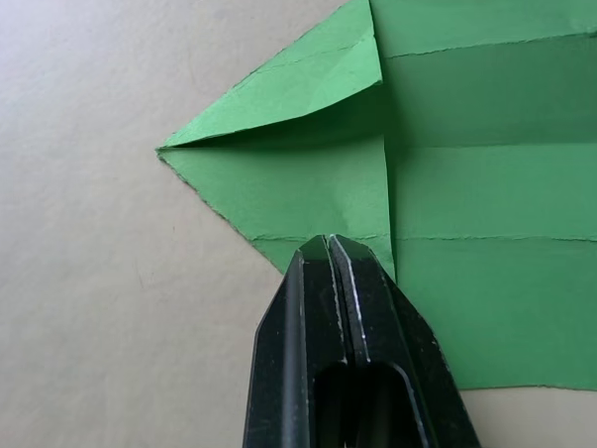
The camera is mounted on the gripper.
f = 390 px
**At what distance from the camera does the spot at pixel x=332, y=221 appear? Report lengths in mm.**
About 107 mm from the camera.

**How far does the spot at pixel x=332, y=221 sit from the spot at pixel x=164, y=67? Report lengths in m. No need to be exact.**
0.08 m or so.

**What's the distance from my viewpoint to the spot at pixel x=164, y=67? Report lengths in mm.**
138 mm from the camera.

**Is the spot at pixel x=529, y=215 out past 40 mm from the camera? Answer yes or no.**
yes

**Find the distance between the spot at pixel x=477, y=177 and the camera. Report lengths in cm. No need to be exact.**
It's roughly 11 cm from the lens.

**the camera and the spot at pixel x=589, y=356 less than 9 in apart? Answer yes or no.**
yes

